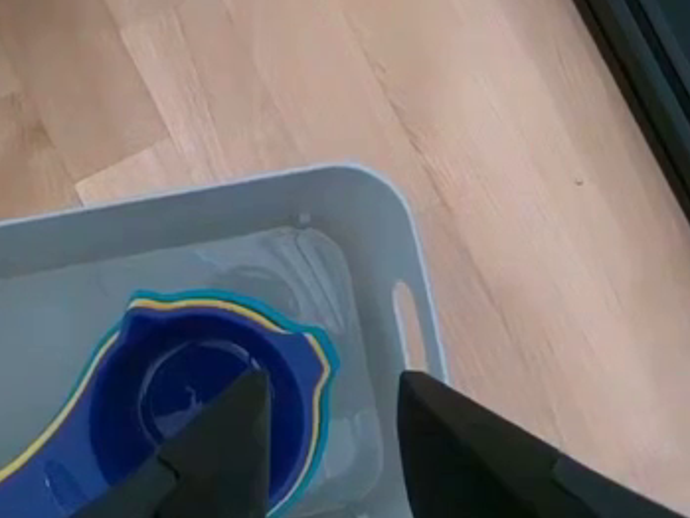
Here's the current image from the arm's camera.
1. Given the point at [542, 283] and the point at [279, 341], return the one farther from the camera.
Seen from the camera, of the point at [542, 283] and the point at [279, 341] the further one is the point at [542, 283].
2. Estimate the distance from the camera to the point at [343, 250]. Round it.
The point at [343, 250] sits 0.28 m from the camera.
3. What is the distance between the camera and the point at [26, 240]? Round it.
The point at [26, 240] is at a depth of 0.20 m.
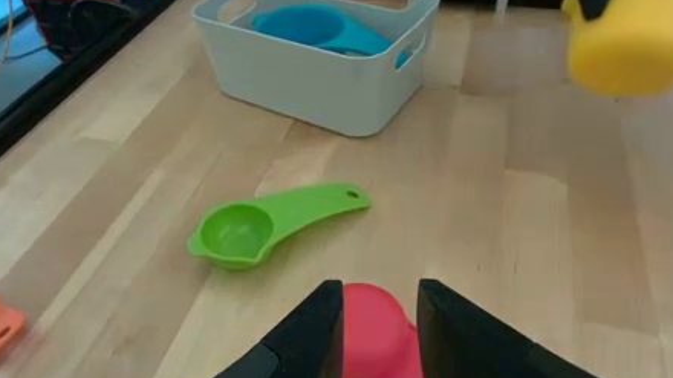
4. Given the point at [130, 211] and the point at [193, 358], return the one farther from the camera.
Seen from the camera, of the point at [130, 211] and the point at [193, 358] the further one is the point at [130, 211].
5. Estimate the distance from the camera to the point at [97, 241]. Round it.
The point at [97, 241] sits 0.36 m from the camera.
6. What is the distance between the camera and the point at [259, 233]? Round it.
The point at [259, 233] is at a depth of 0.34 m.
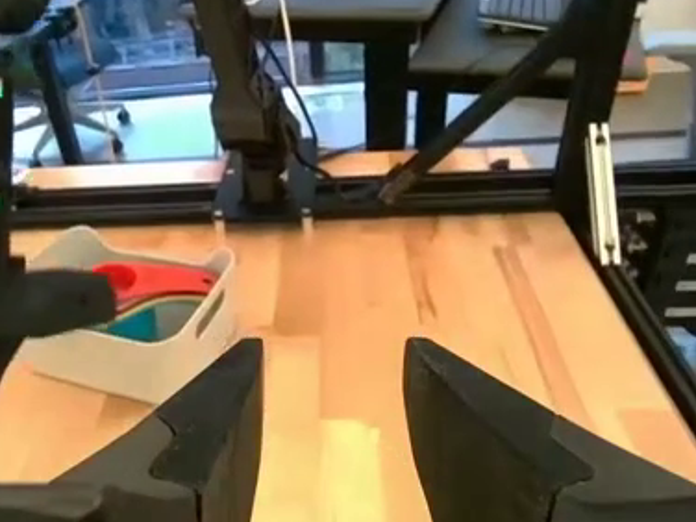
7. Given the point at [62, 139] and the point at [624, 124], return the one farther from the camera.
Seen from the camera, of the point at [62, 139] and the point at [624, 124] the further one is the point at [624, 124].
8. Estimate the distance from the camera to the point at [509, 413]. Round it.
The point at [509, 413] sits 0.08 m from the camera.
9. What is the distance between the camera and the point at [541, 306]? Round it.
The point at [541, 306] is at a depth of 0.61 m.
